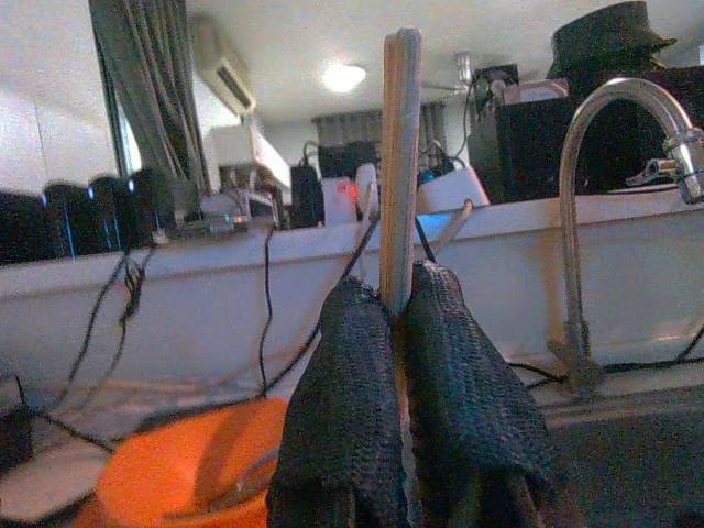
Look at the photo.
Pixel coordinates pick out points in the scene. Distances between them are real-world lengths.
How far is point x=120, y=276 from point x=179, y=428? ~20.5 centimeters
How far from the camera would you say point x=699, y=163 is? ~30.8 centimeters
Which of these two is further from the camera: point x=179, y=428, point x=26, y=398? Point x=26, y=398
